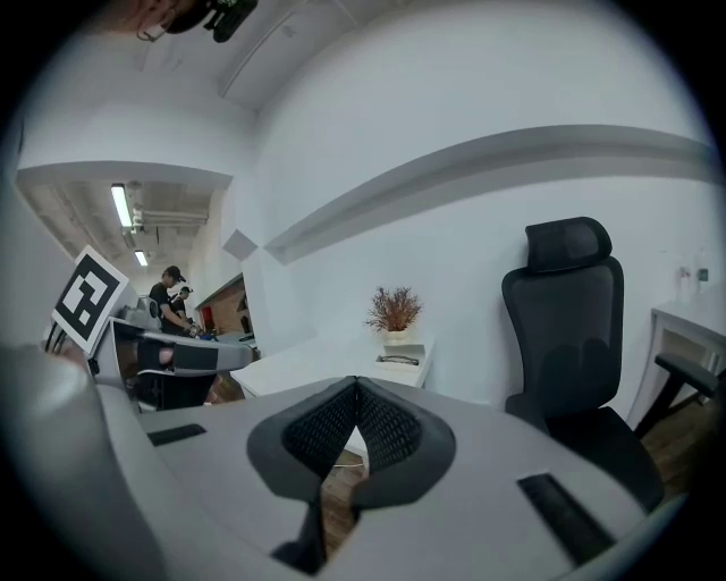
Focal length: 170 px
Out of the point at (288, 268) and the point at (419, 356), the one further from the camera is the point at (288, 268).
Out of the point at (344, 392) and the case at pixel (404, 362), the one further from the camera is the case at pixel (404, 362).
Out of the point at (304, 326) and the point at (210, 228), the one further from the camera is the point at (210, 228).
